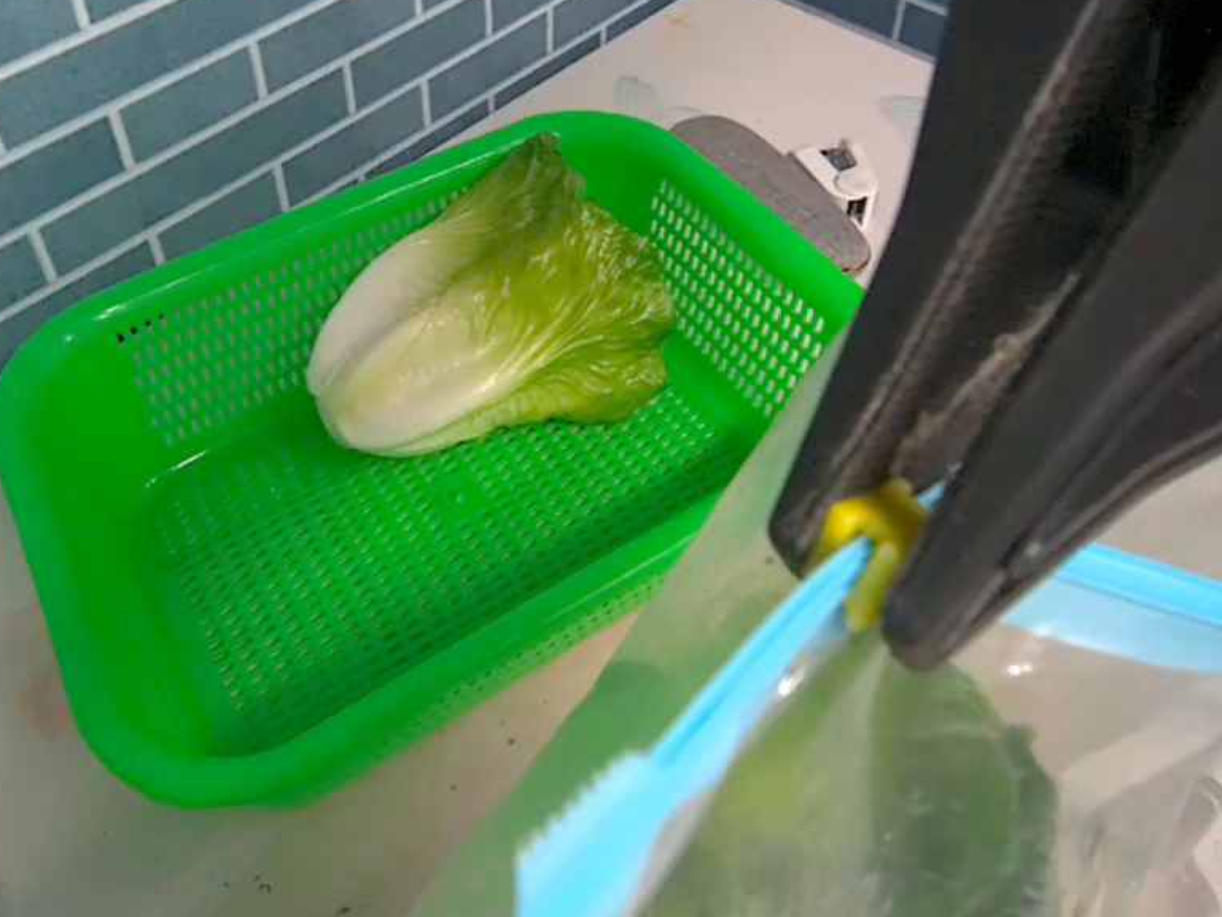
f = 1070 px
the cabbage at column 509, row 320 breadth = 110 millimeters
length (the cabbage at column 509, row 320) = 167 millimeters
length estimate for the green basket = 363 millimeters
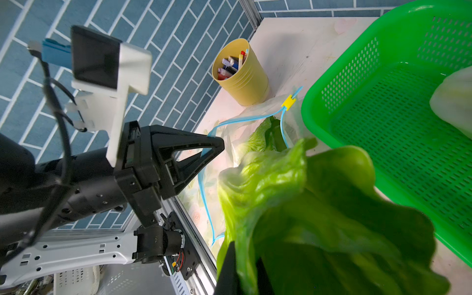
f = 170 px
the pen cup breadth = 111 millimeters
